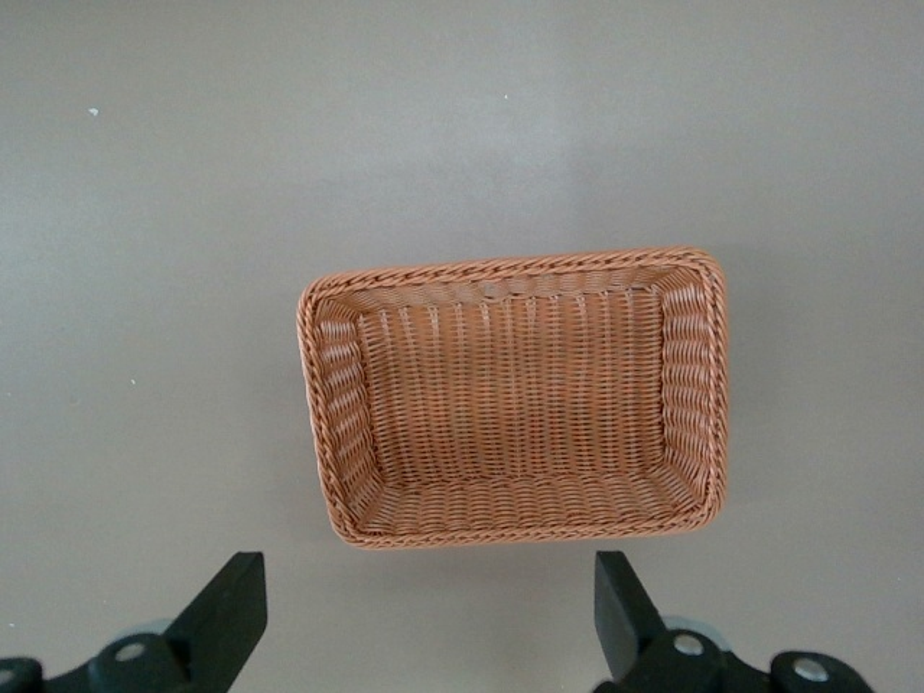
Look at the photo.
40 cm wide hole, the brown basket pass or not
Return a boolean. true
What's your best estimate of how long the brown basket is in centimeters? 32.8
